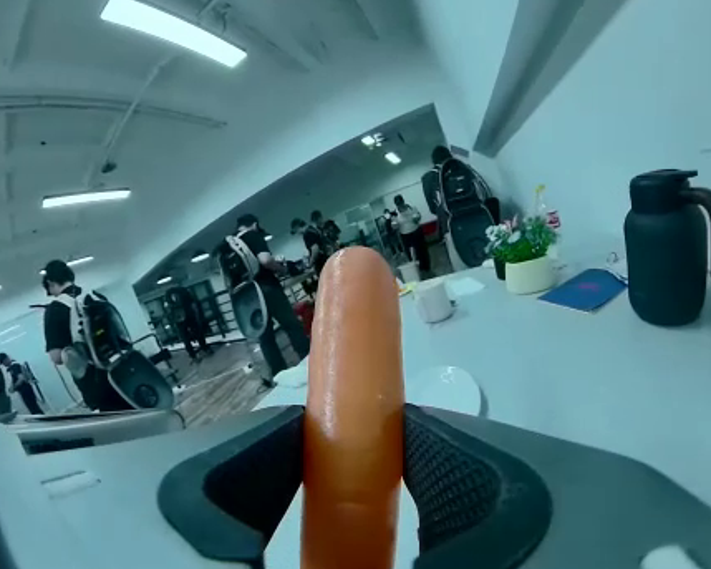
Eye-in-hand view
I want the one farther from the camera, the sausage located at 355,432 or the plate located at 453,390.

The plate is farther.

